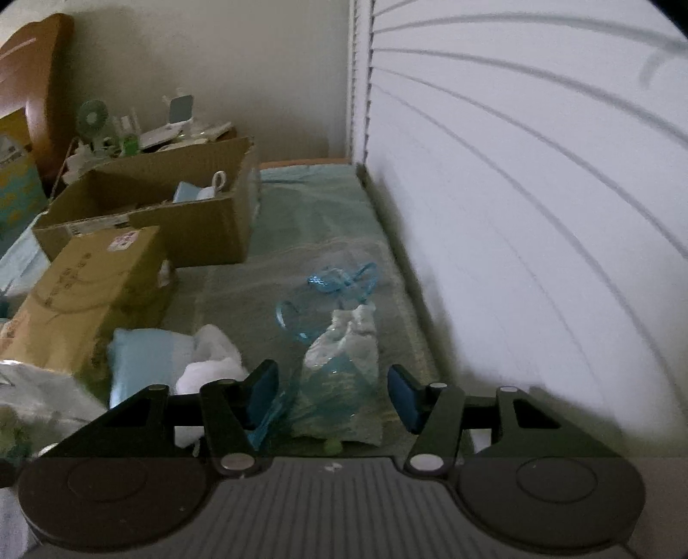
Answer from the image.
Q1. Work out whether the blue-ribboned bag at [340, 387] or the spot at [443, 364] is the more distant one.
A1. the spot at [443, 364]

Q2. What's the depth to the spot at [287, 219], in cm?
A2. about 30 cm

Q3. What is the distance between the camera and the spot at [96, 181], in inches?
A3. about 12 in

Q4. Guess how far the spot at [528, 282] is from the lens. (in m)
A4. about 0.11 m

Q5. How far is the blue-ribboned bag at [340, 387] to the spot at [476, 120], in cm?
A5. about 15 cm

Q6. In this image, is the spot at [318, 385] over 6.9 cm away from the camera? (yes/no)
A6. yes

